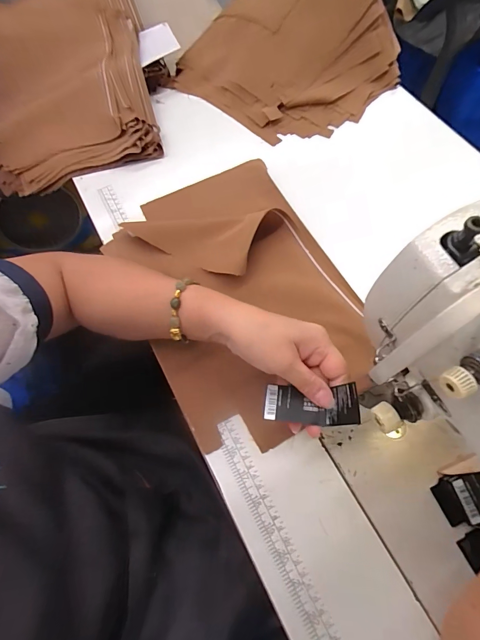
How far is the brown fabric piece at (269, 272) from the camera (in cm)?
42.5
